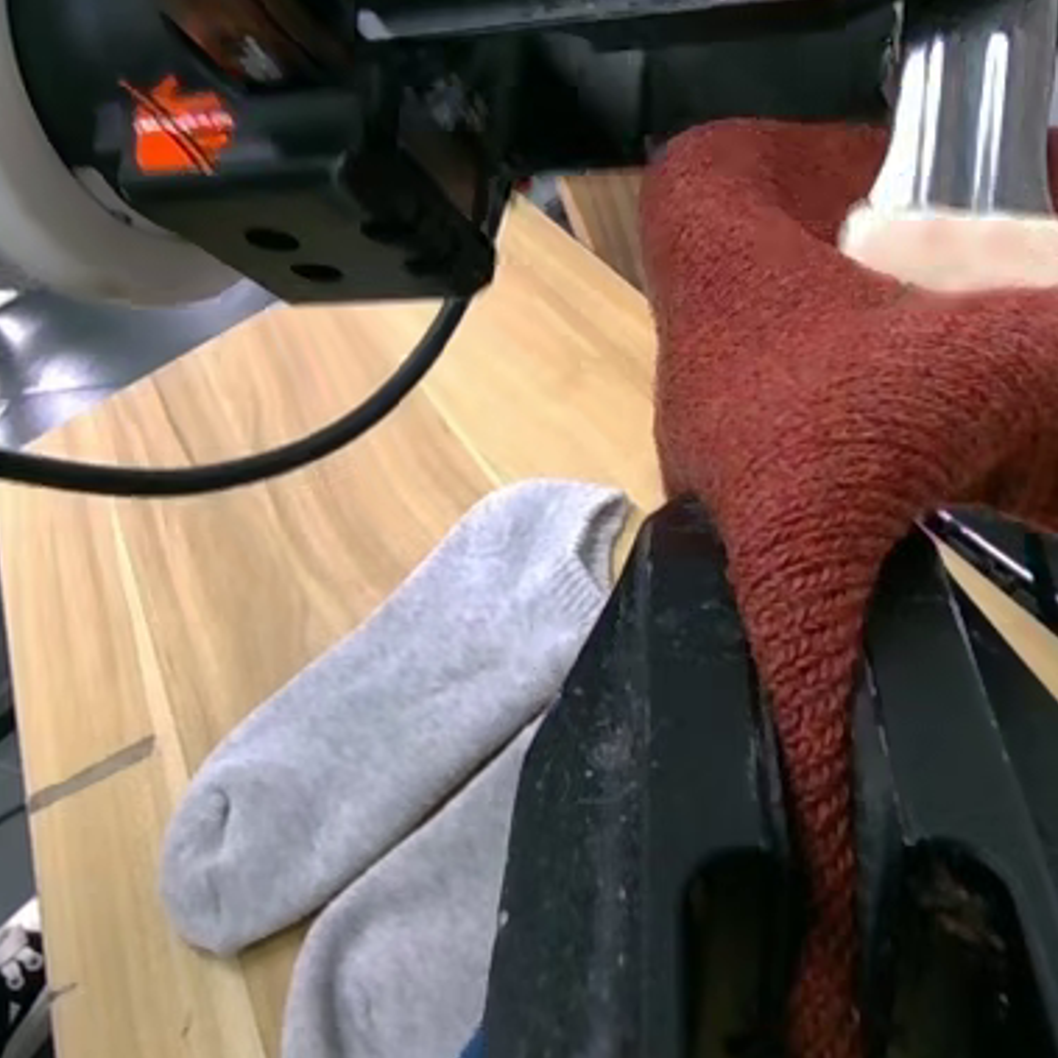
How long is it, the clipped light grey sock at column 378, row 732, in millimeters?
184mm
